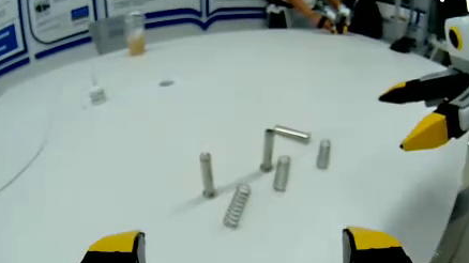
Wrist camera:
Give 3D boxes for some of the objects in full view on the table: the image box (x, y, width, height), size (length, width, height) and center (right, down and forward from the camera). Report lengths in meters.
- metal pin: [200, 153, 16, 45]; [0.012, 0.008, 0.058]; [-0.028, 0.051, 0.236] m
- metal pin: [273, 155, 17, 36]; [0.042, 0.016, 0.015]; [0.058, 0.052, 0.271] m

